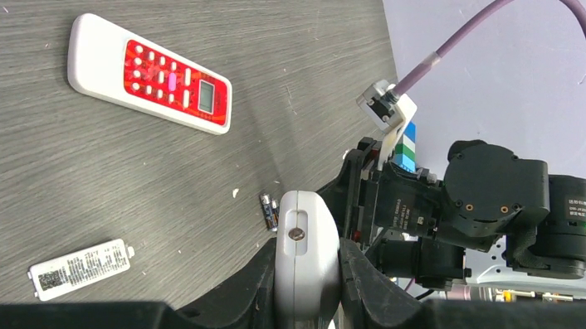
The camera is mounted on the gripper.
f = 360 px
The actual distance between the white plastic remote at pixel column 124, row 70 and the battery at pixel column 268, row 215 is close to 20 centimeters.
The actual length of the white plastic remote at pixel column 124, row 70 is close to 13 centimeters.
Looking at the white plastic remote at pixel column 124, row 70 and the battery at pixel column 268, row 215, the one further back is the battery.
